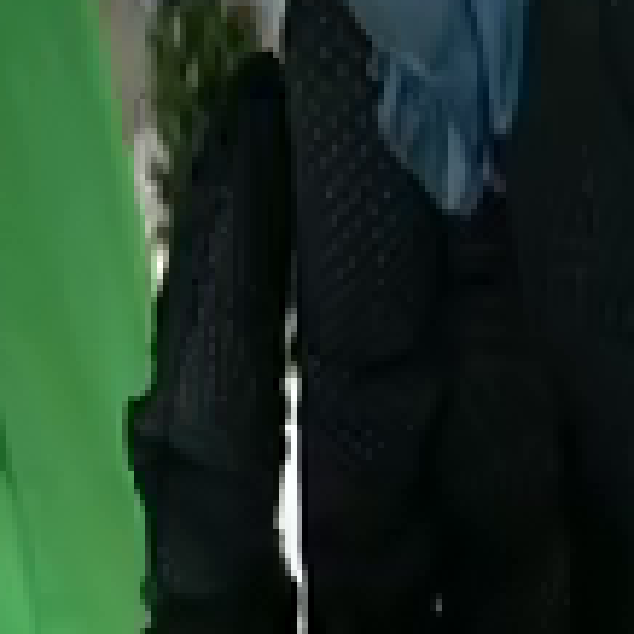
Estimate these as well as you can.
How far would I have to move to get from the point at <113, 183> to the point at <61, 200> in a straight line?
A: 0.09 m B: 0.14 m C: 0.06 m

A

How far would I have to move to get from the point at <101, 119> to the point at <136, 253> in a straight line?
A: 0.10 m B: 0.15 m

B

How far would I have to move to get from the point at <49, 386> to the point at <90, 194> in a straight line?
A: 0.21 m B: 0.43 m

A

Is the point at <113, 183> less than 0.8 m out from the lens?
A: No B: Yes

A

Estimate the camera's range to the point at <61, 200>.
A: 13.29 m B: 6.04 m C: 2.75 m D: 1.25 m

D

Estimate the camera's range to the point at <101, 375>.
A: 2.75 m B: 0.59 m C: 0.28 m D: 1.28 m

D

What's the range from the camera to the point at <136, 253>?
A: 4.95 m B: 1.31 m C: 2.55 m

B

